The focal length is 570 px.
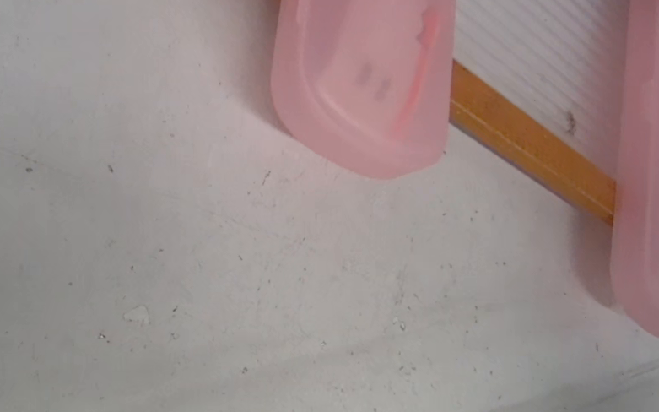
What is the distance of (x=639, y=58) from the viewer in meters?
0.419

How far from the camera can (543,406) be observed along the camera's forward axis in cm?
32.9

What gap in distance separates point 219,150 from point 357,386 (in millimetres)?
108

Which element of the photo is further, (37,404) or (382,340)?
(382,340)

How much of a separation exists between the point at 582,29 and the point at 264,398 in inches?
12.05

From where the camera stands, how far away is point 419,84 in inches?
9.20

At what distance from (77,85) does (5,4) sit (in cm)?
3.2

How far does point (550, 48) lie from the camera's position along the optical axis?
374 mm

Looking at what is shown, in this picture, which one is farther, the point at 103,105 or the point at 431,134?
the point at 431,134

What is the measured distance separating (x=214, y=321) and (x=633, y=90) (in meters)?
0.314

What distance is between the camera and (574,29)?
0.398 meters

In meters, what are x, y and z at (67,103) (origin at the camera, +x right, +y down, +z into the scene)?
(-0.085, -0.032, 0.175)

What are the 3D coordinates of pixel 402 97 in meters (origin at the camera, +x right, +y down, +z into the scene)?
(0.023, -0.036, 0.226)

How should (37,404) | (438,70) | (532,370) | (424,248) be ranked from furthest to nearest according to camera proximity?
(532,370) → (424,248) → (438,70) → (37,404)

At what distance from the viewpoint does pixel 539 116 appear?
35.4 centimetres

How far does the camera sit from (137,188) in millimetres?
187

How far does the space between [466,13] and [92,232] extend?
22.8 centimetres

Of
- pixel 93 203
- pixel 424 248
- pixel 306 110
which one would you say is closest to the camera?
pixel 93 203

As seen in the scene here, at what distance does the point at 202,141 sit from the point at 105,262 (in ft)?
0.191

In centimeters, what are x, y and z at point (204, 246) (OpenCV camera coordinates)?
(-4.5, 1.4, 20.2)

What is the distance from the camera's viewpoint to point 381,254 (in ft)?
0.869

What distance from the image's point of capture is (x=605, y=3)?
43.1cm

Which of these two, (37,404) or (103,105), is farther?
(103,105)
